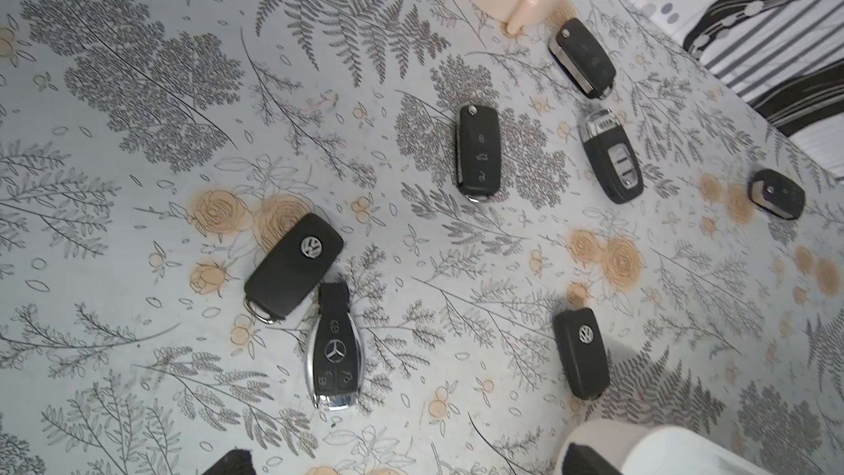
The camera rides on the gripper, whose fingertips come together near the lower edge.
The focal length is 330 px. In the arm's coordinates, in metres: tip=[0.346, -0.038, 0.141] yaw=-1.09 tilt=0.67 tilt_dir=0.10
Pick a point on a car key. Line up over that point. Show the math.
Car key: pixel (333, 350)
Going straight down, the gripper lands at: (350, 388)
Gap right in the image ≈ -0.011 m
Gap up in the image ≈ 0.023 m
Image right, in the arm's axes = (cos(yaw), sin(yaw)) = (cos(-1.09), sin(-1.09)) = (0.462, -0.887)
Image up, in the arm's axes = (-sin(yaw), cos(yaw)) = (0.887, 0.462)
Move = gap right × image right + gap up × image up = -0.011 × (0.462, -0.887) + 0.023 × (0.887, 0.462) = (0.015, 0.020) m
Target = tip + move = (0.346, -0.038) + (0.015, 0.020) = (0.361, -0.018) m
Distance to move = √(0.015² + 0.020²) = 0.025 m
Already lined up (within 0.02 m)? 0.025 ≥ 0.02, so no
